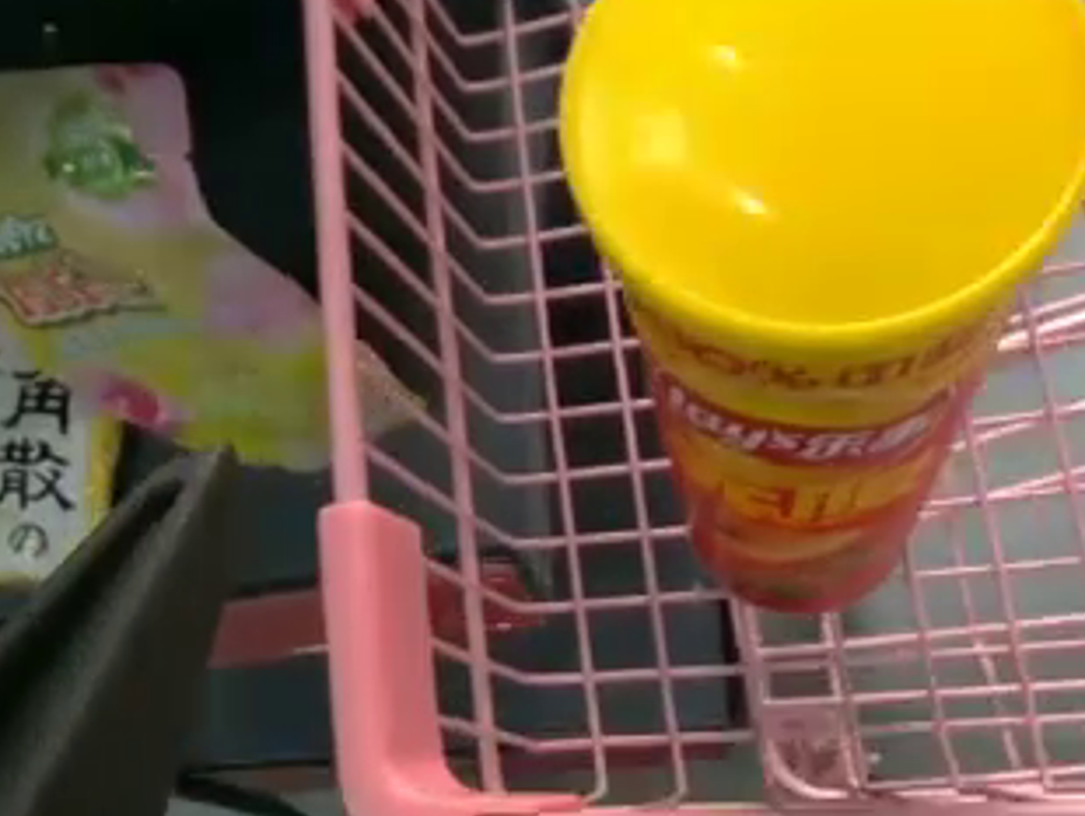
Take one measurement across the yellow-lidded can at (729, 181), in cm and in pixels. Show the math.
True size: about 6.7 cm
Opposite edges: (565, 97), (1004, 323)
Size in pixels = sqrt((1004 - 565)^2 + (323 - 97)^2) = 494 px
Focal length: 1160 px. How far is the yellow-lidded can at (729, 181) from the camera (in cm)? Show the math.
Distance from the camera = focal length * true size / size in pixels = 1160 * 6.7 / 494 = 15.7 cm
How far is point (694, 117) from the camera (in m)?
0.157
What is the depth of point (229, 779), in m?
0.990
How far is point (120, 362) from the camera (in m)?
0.456
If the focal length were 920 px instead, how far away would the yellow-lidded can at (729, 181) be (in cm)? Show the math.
Distance from the camera = focal length * true size / size in pixels = 920 * 6.7 / 494 = 12.5 cm
